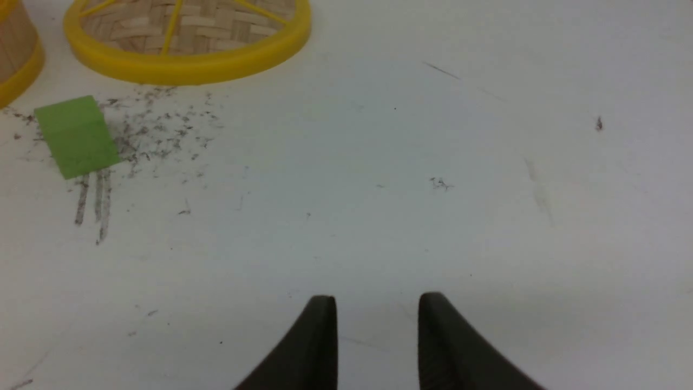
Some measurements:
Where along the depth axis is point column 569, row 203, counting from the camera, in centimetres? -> around 31.2 cm
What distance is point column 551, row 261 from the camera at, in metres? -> around 0.277 m
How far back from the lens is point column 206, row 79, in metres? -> around 0.394 m
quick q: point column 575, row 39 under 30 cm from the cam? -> no
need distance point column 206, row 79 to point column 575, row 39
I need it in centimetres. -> around 35.0 cm
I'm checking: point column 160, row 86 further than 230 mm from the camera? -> yes
